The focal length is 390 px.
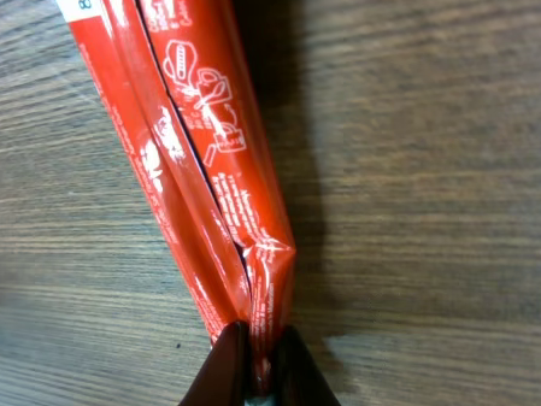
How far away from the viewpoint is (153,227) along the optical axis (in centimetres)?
9.7

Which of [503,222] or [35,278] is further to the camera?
[35,278]

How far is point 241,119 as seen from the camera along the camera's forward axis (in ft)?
0.215

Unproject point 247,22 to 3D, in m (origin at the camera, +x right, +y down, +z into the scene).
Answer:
(-0.004, -0.030, 0.065)

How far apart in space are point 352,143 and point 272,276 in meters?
0.030

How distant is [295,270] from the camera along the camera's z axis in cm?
8.9

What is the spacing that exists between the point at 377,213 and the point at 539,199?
26mm

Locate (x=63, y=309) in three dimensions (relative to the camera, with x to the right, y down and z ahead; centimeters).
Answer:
(-7.2, 3.7, 13.4)

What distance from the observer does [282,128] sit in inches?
2.85

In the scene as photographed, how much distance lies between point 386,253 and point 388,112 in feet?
0.095

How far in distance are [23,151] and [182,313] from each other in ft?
0.200

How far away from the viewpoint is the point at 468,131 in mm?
62

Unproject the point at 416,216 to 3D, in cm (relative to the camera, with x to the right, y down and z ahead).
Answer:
(2.7, 0.2, 7.2)

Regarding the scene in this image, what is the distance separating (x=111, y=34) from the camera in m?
0.066

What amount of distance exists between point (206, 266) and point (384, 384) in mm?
55

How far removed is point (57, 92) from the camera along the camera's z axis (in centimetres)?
8.5

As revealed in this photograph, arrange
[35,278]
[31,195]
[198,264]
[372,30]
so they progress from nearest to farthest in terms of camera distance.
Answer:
1. [372,30]
2. [198,264]
3. [31,195]
4. [35,278]

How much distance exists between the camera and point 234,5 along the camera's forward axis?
2.53 inches

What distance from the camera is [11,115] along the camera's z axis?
94mm

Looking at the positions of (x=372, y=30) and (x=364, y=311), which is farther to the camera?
(x=364, y=311)

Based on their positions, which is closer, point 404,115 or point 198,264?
point 404,115

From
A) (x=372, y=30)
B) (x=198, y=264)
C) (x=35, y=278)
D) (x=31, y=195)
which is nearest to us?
(x=372, y=30)

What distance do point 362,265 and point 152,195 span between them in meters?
0.046
